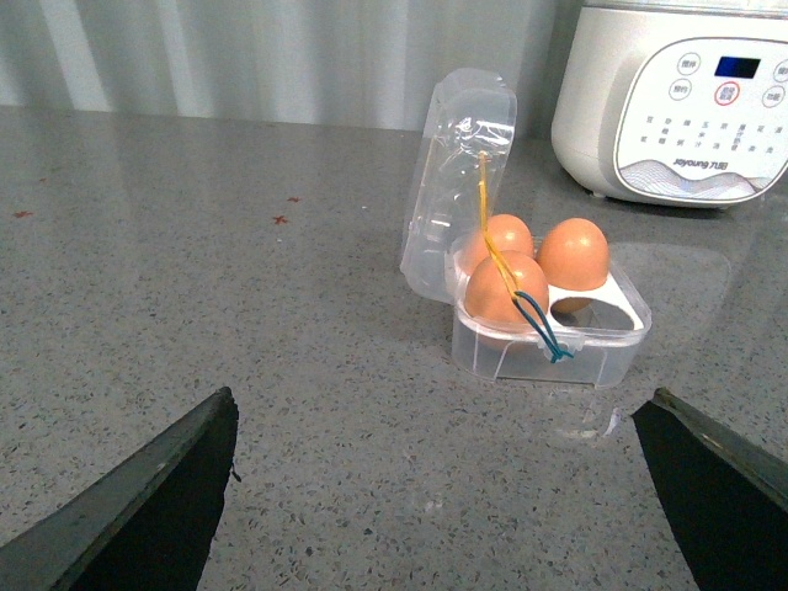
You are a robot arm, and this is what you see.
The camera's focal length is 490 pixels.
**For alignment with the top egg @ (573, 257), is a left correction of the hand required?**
No

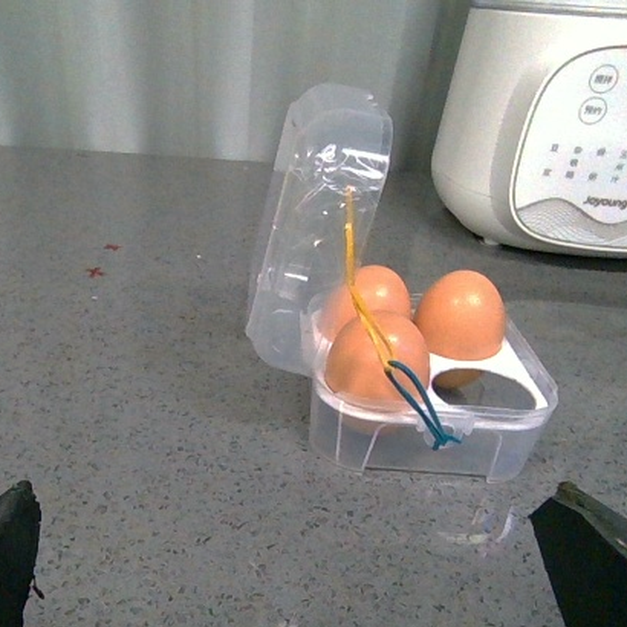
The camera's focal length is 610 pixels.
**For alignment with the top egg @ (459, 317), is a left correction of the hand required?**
No

